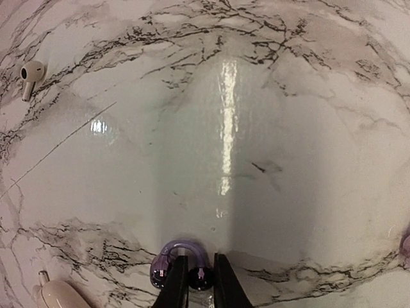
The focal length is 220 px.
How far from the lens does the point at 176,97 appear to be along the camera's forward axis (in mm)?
101

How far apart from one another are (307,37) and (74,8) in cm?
15.8

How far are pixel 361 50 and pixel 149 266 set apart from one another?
154 mm

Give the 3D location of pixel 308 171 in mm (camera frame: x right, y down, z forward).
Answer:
(47, 8, 87)

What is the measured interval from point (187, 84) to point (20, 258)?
0.644 ft

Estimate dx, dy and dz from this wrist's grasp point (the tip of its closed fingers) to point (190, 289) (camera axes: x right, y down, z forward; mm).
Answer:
(-5, 18, 4)

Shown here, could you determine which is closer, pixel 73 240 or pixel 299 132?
pixel 299 132

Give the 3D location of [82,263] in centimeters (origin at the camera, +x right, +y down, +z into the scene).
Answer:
(-7.4, 6.9, 11.3)

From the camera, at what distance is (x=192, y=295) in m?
0.097

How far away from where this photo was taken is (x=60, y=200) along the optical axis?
0.117m

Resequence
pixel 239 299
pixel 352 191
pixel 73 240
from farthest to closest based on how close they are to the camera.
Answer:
pixel 73 240
pixel 352 191
pixel 239 299

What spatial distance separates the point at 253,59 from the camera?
0.094 meters

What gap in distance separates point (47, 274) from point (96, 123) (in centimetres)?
12.4

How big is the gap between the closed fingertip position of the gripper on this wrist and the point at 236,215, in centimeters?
2.9

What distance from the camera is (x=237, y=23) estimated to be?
9.6 cm

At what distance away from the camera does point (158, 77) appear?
0.104 m

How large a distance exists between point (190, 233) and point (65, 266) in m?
0.097

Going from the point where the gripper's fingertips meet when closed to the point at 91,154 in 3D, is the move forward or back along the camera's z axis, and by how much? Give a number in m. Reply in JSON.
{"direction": "forward", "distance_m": 0.018}

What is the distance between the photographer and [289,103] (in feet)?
0.295

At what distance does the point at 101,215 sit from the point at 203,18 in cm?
11.8

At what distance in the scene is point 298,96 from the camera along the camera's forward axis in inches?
3.51

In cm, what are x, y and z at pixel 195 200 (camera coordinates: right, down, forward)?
(-0.2, 2.2, 9.8)

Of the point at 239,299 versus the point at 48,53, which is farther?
the point at 48,53

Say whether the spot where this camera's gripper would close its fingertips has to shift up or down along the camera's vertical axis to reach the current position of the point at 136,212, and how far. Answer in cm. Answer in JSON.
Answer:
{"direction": "up", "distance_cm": 2.2}

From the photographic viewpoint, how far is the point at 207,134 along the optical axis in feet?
0.321

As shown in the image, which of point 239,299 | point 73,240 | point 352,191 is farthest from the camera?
point 73,240

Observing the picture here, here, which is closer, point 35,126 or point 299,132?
point 299,132
